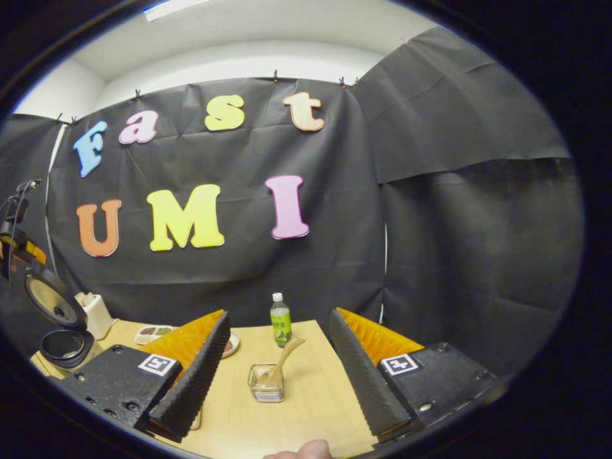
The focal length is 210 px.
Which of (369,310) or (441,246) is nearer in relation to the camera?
(441,246)

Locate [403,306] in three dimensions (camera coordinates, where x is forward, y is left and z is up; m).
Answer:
(0.823, -0.476, -0.401)

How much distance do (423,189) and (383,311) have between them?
2.333 ft

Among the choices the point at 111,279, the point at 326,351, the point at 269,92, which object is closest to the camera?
the point at 326,351

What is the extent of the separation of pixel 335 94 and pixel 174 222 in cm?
119.3

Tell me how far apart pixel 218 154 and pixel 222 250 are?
19.39 inches

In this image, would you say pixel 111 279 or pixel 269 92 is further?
pixel 269 92

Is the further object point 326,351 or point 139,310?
point 139,310

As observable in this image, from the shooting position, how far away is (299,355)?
51.1 centimetres

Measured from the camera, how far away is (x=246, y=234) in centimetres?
83.7

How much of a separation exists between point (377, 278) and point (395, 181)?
0.54m

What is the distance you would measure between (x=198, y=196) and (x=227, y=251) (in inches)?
12.10

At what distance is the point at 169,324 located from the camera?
706 millimetres

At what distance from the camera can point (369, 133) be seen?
97.6 centimetres

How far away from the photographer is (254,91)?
837mm

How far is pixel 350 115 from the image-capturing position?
973mm

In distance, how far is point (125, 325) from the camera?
1.757 feet

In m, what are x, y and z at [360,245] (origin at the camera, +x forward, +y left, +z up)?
(0.944, -0.261, -0.086)

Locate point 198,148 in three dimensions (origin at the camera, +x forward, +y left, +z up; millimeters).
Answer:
(771, 477, 432)

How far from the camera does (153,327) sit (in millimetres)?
568

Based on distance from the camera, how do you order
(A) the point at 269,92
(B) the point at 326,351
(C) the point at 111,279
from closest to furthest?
(B) the point at 326,351 < (C) the point at 111,279 < (A) the point at 269,92

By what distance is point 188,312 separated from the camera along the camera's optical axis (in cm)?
74.2

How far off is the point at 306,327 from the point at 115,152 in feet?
4.24
